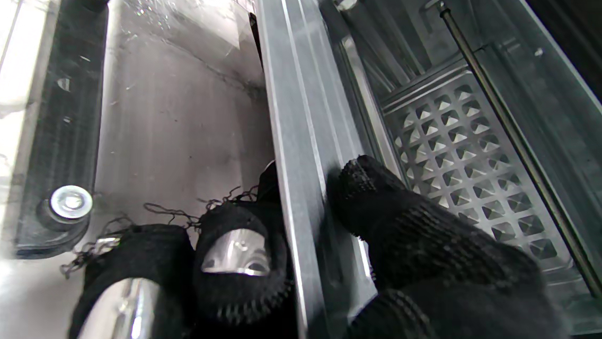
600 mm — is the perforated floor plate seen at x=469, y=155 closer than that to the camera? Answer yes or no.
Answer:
yes
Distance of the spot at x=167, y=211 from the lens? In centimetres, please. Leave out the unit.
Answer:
14.1
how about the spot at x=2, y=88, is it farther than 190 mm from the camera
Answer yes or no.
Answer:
no
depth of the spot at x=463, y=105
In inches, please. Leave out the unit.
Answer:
12.2
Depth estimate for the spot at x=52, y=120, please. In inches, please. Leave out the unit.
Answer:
3.8
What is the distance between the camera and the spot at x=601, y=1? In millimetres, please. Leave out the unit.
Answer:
115
